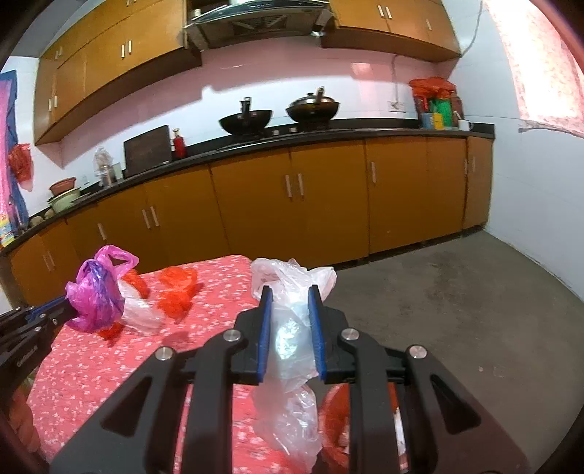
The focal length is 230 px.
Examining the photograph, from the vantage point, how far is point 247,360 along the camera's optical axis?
0.07 meters

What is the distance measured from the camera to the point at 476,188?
115.5 centimetres

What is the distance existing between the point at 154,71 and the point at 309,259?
1.63m

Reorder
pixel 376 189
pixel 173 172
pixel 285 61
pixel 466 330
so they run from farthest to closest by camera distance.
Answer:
pixel 285 61
pixel 376 189
pixel 173 172
pixel 466 330

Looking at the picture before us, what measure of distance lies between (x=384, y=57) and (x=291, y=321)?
2.05 m

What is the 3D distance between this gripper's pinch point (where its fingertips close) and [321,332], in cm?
5.1

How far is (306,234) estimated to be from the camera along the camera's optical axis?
1.17m

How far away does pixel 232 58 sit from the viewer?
3.918 feet

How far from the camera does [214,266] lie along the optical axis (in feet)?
1.73

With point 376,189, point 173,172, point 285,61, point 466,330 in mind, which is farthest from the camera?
point 285,61

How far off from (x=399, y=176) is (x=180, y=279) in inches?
44.81

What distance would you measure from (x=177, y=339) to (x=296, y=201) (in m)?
0.88

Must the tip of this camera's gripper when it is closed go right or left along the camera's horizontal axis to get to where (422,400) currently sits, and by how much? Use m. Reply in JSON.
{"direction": "right", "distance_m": 0.036}

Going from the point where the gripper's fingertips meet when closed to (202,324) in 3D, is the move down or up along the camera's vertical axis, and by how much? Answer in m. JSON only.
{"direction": "down", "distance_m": 0.114}

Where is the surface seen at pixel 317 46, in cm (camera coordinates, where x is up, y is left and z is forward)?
(143.1, -20.3, 121.2)

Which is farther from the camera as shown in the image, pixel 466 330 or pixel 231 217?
pixel 231 217

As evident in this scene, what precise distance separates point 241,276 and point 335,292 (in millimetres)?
760

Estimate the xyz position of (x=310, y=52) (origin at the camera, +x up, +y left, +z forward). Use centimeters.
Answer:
(136.6, -14.7, 123.1)

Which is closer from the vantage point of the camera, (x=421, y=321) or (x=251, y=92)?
(x=421, y=321)

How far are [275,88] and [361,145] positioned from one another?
0.81 metres

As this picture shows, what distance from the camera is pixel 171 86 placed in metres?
1.21

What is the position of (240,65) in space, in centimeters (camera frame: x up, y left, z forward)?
(123.5, 35.6, 122.4)

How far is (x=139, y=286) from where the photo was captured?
16.25 inches

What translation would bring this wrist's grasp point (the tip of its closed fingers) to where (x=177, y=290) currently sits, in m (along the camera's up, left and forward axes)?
(-0.065, 0.217, 0.254)

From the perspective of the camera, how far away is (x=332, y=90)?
136.5cm

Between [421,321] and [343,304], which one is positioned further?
[343,304]

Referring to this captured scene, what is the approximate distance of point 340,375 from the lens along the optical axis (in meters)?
0.06
